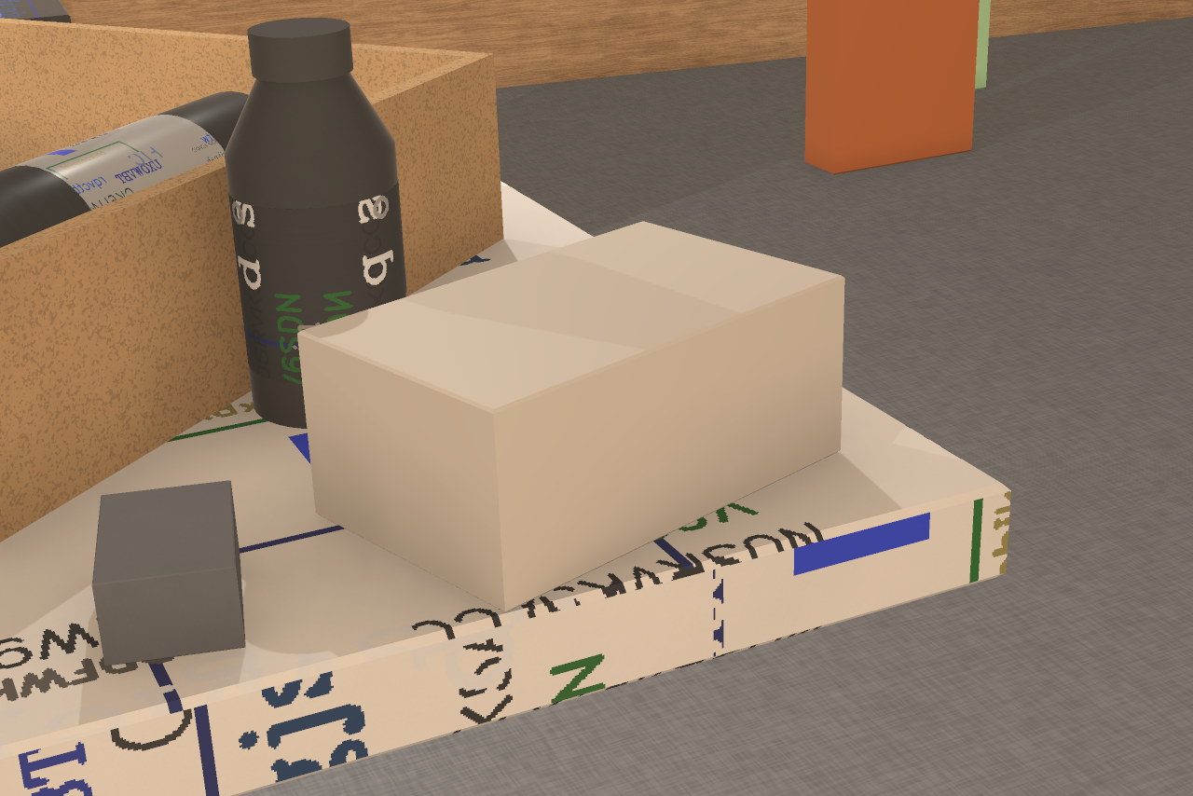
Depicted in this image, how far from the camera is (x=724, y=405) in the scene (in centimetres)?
47.6

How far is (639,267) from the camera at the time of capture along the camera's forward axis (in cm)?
51.0

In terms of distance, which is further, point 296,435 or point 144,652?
point 296,435

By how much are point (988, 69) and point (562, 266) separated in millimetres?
3533

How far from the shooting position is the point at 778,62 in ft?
13.11

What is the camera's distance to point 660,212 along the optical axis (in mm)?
2970

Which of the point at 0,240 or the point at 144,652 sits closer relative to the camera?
the point at 144,652

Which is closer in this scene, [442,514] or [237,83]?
[442,514]

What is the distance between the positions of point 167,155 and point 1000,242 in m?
2.27

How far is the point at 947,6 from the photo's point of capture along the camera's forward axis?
10.250 feet

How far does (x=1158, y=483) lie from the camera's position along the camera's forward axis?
196.7cm

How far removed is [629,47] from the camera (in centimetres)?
391.2

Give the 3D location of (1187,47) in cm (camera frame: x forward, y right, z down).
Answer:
(401.5, 133.6, -79.3)

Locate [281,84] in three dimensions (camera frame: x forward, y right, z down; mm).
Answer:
(517, -92, -91)

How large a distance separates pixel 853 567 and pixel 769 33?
11.943ft

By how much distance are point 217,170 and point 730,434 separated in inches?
7.22

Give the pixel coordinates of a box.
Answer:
(571,404)

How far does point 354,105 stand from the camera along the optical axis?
524mm

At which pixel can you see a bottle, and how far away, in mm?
(308, 202), 518 mm
